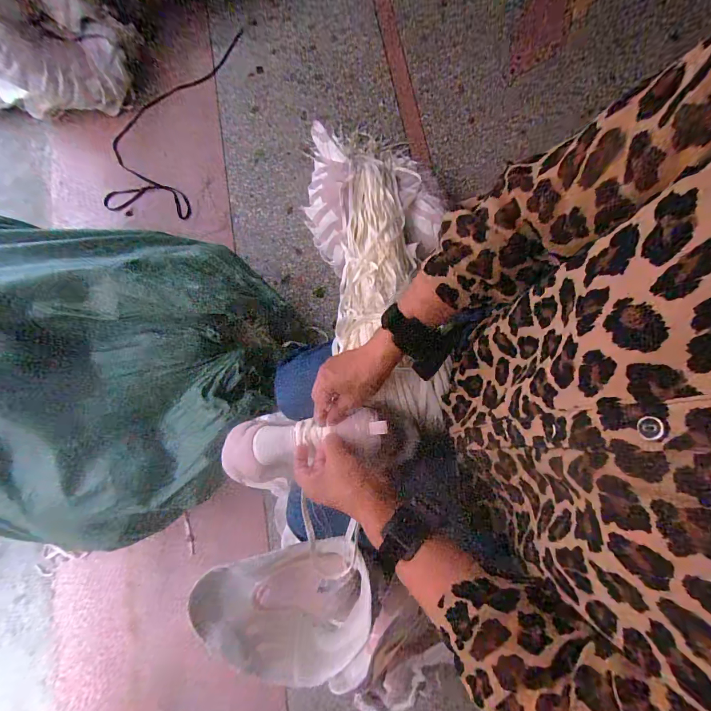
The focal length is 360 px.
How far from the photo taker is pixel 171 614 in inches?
32.99

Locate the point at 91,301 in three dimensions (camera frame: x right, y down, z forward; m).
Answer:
(-0.502, -0.103, 0.693)

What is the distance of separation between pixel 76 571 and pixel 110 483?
45.0 centimetres

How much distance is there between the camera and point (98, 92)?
1.27m

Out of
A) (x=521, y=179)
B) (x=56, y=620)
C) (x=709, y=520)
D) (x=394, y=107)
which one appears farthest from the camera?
(x=394, y=107)

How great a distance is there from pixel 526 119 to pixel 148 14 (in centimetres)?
152.8

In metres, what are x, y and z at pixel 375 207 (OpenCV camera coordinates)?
(0.047, -0.340, 0.834)

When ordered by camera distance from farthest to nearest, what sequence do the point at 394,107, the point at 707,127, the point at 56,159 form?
the point at 56,159 > the point at 394,107 > the point at 707,127

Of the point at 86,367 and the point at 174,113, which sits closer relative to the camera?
the point at 86,367

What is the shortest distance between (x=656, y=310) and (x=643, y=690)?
0.21 m

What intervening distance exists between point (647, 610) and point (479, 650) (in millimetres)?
125

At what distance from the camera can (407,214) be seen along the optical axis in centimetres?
85.3

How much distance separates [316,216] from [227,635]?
797mm

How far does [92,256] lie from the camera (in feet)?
2.48

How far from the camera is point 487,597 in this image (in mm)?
284

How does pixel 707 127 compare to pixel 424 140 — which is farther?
pixel 424 140

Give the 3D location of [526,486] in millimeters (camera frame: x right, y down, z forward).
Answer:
(155, 118, 329)

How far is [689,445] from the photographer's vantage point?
16.8cm

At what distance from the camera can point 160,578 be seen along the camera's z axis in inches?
33.96

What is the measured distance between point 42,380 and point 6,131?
1390mm

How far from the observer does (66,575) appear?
2.925ft

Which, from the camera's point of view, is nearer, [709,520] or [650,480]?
[709,520]

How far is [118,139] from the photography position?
1374 mm
